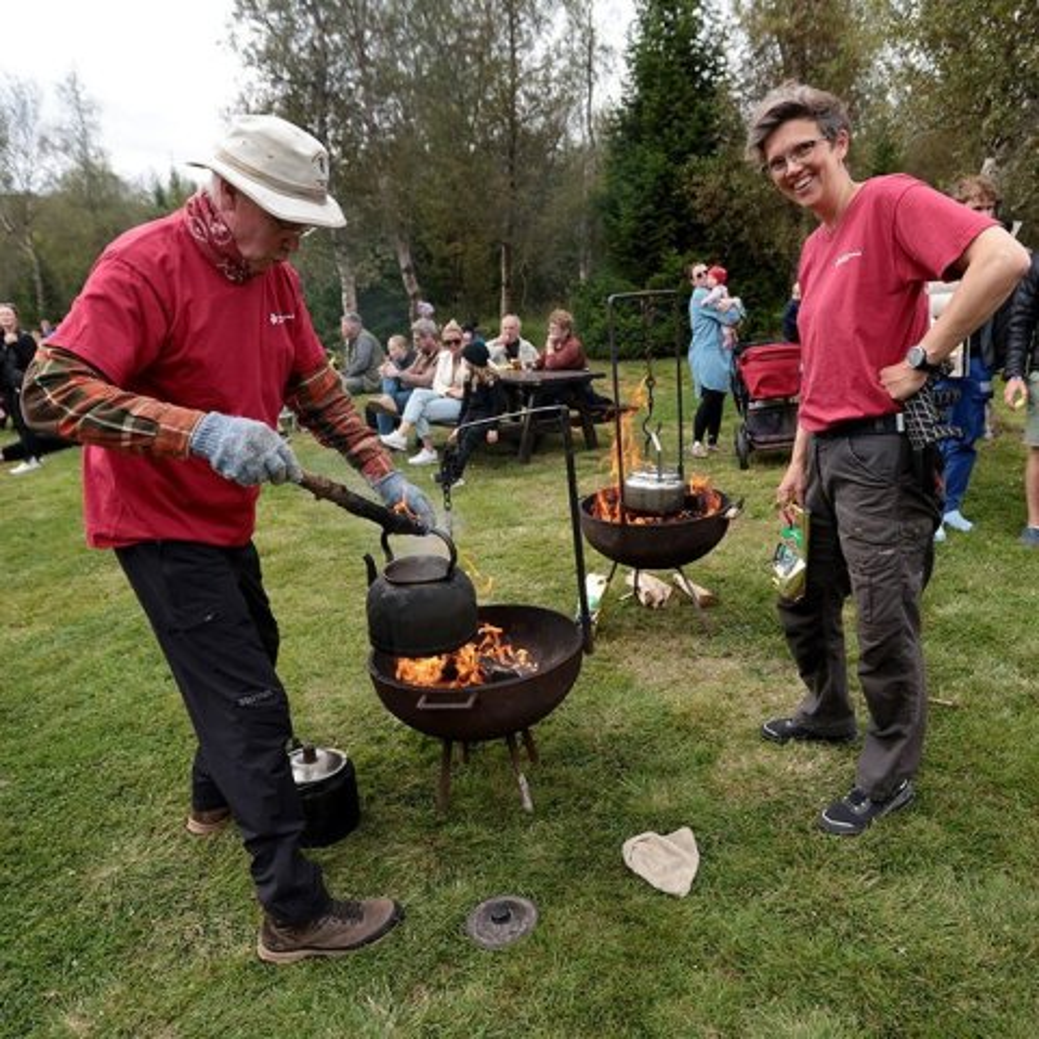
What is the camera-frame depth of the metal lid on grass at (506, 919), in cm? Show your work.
Edges: (465, 922), (537, 922)
True span across the line of sight: about 21.6 cm
Span in pixels = 537 - 465 = 72 px
Focal length: about 780 px
Distance from the camera = focal length * true span / span in pixels = 780 * 21.6 / 72 = 234.0 cm
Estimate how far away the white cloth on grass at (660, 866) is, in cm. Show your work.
Edges: (622, 858), (700, 858)
True span across the line of sight: about 25.3 cm
Span in pixels = 700 - 622 = 78 px
Distance from the camera = focal length * true span / span in pixels = 780 * 25.3 / 78 = 253.0 cm
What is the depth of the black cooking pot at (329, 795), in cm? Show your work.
Edges: (310, 744), (329, 846)
True span across the line of sight: about 36.5 cm
Span in pixels = sqrt((329 - 310)^2 + (846 - 744)^2) = 104 px
Distance from the camera = focal length * true span / span in pixels = 780 * 36.5 / 104 = 273.8 cm
